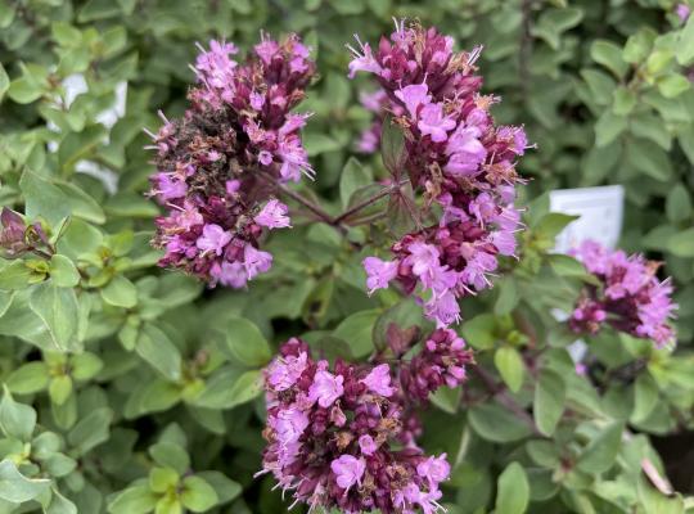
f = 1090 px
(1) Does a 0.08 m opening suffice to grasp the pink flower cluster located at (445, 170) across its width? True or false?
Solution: True
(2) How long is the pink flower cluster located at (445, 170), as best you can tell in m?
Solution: 0.073 m
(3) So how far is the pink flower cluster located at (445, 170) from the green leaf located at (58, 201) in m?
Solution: 0.108 m
